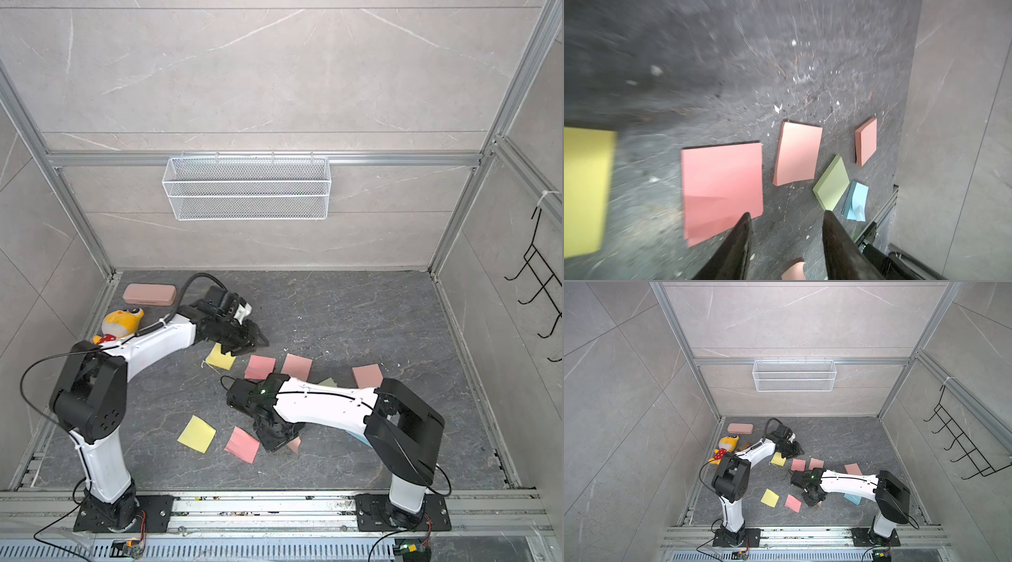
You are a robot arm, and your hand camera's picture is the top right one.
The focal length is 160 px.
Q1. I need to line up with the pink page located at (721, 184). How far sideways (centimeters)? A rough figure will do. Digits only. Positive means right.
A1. -6

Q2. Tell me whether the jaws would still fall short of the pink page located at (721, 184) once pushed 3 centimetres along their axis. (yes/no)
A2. yes

